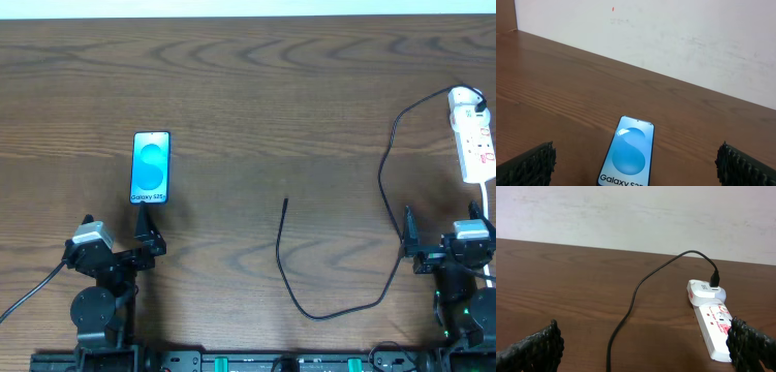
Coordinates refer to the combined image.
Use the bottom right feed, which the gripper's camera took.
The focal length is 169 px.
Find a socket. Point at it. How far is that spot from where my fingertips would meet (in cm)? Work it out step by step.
Where the fingertips would meet: at (642, 340), depth ≈ 9.5 cm
Socket: at (714, 322), depth ≈ 30.5 cm
Forward = object depth − fingertip depth = 30.5 − 9.5 = 21.0 cm
Right of the fingertips ≈ 13.1 cm
Down from the fingertips ≈ 4.6 cm
Distance = √(forward² + right² + down²) = √(21.0² + 13.1² + 4.6²) = 25.2 cm
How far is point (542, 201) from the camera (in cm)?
53.7
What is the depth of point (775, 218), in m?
0.54
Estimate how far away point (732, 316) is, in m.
0.36
